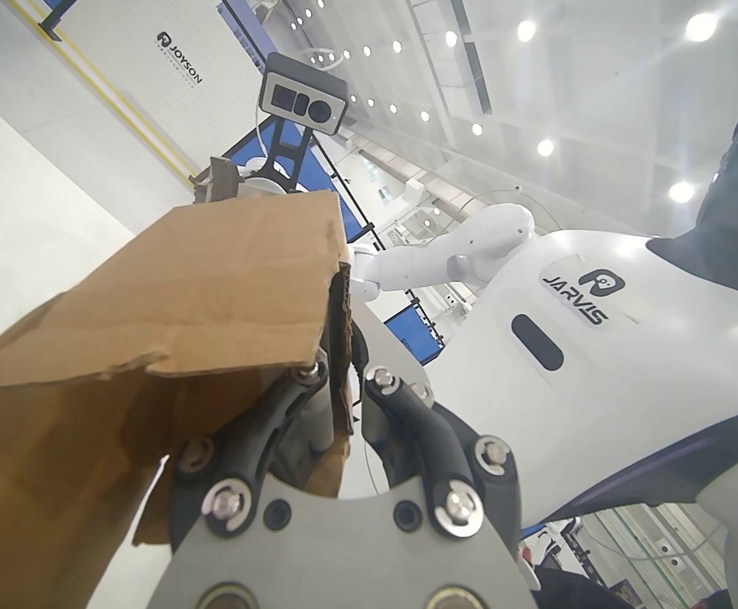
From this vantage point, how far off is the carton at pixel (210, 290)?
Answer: approx. 0.08 metres
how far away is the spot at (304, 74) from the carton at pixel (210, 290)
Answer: approx. 0.21 metres
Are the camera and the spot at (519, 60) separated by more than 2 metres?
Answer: yes
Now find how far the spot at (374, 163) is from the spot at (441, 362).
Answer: approx. 7.20 metres
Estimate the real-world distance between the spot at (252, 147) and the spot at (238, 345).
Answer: approx. 3.03 metres
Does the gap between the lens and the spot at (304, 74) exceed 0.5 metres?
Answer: no
